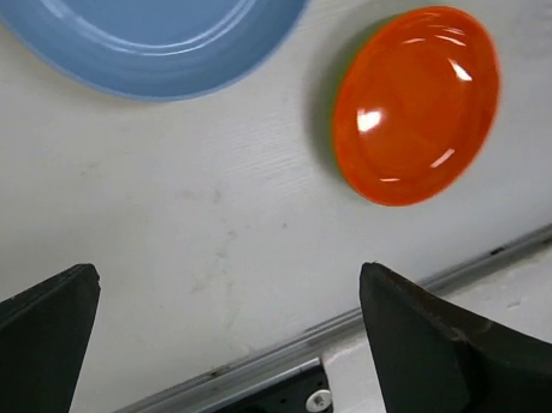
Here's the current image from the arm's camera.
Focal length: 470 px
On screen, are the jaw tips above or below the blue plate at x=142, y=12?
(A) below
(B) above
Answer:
(A) below
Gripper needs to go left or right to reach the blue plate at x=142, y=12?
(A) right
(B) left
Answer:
(B) left
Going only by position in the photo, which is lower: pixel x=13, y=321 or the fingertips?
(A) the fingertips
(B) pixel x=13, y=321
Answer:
(B) pixel x=13, y=321
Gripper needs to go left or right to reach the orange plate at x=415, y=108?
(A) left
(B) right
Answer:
(B) right
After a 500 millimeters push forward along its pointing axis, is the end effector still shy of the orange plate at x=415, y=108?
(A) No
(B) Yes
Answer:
(A) No
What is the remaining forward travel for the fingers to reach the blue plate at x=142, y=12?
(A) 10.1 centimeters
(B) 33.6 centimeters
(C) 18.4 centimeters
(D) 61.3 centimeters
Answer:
(C) 18.4 centimeters
